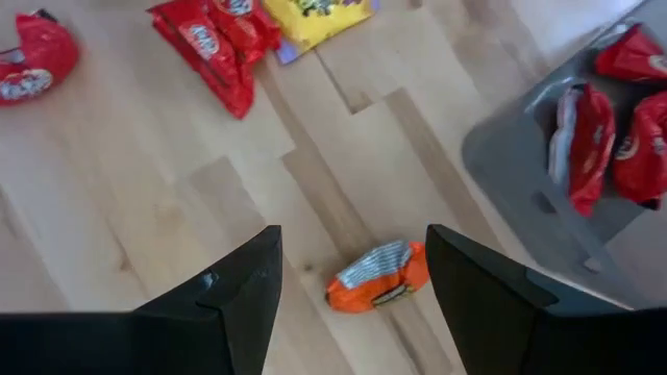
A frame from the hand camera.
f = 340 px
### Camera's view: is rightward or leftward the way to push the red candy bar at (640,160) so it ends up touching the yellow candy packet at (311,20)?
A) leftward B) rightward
A) leftward

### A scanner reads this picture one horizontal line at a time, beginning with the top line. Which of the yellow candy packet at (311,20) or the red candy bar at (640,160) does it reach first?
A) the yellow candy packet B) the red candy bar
A) the yellow candy packet

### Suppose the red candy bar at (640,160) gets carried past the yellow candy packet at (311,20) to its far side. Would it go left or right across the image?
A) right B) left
B) left

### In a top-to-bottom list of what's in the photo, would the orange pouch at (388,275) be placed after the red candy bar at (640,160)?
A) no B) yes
B) yes

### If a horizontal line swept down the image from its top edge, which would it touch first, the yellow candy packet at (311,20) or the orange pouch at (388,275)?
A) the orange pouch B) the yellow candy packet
B) the yellow candy packet

